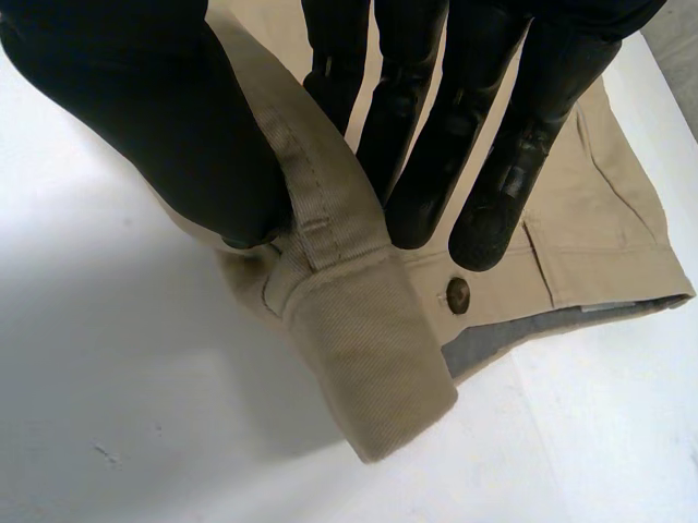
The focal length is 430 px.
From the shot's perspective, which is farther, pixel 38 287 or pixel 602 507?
pixel 602 507

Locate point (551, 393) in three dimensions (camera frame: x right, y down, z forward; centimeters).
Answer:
(12.3, 8.1, 25.5)

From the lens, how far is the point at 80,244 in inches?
5.86

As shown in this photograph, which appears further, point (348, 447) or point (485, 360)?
point (485, 360)

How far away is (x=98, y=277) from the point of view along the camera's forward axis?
14.9 centimetres

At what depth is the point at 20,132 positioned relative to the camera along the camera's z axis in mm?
150

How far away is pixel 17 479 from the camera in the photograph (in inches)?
4.80

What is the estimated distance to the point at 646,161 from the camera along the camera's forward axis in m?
0.459

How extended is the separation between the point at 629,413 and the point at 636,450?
0.023 metres

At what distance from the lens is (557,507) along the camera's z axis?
0.749 feet

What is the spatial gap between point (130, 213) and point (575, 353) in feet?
0.896

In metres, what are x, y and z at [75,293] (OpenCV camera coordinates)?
(-0.090, 0.012, 0.143)

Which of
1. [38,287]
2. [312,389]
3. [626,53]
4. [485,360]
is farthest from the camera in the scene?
[626,53]

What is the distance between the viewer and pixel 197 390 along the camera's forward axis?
15.3 centimetres

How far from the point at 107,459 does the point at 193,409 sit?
0.029 meters

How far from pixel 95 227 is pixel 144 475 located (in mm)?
86

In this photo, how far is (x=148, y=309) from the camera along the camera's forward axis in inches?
6.05

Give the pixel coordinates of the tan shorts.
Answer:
(370, 348)
